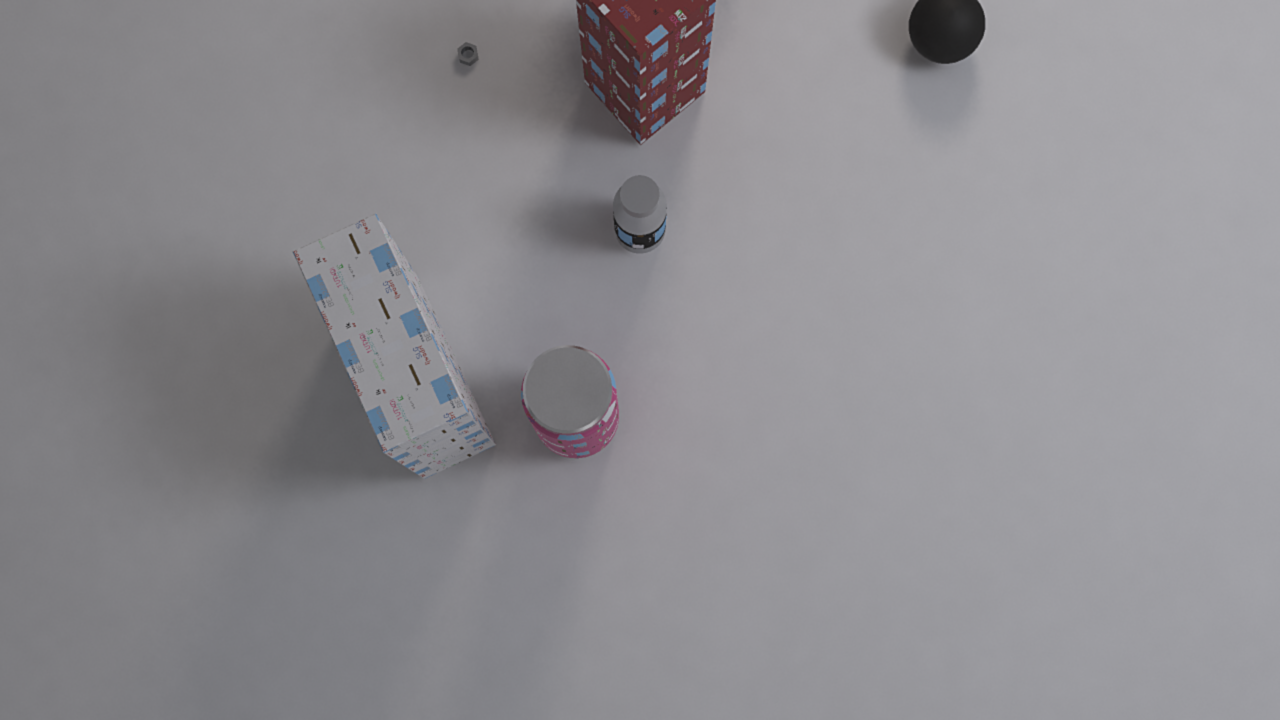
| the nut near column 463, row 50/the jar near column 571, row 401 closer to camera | The jar |
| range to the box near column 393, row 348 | 101.3 cm |
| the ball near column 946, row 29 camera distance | 119.6 cm |
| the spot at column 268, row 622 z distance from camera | 117.4 cm |
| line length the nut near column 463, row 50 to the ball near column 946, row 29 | 39.9 cm |
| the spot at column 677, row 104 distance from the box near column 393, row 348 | 34.9 cm |
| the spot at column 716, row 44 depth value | 125.5 cm |
